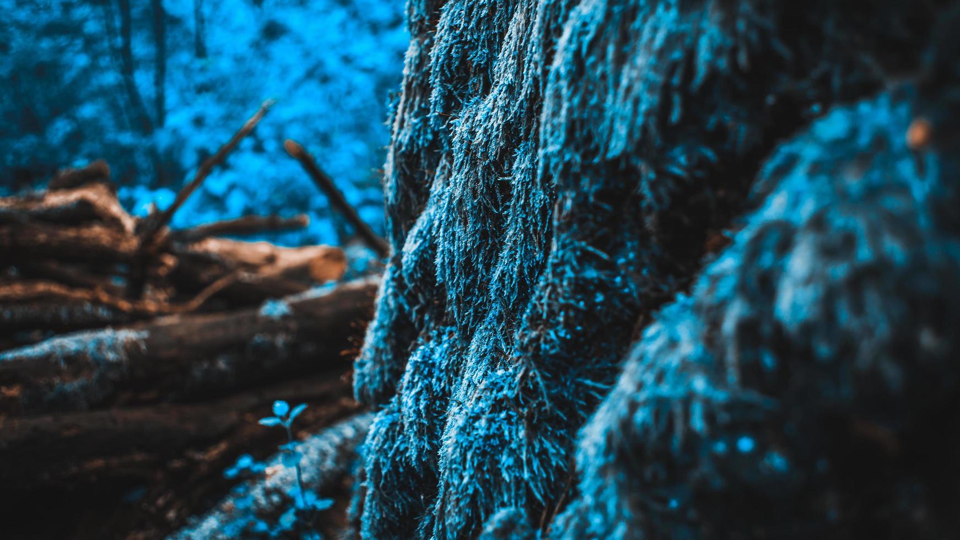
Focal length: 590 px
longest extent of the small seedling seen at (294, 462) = 0.3 m
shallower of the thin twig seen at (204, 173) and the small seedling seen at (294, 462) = the small seedling
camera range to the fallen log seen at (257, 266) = 2.4 m
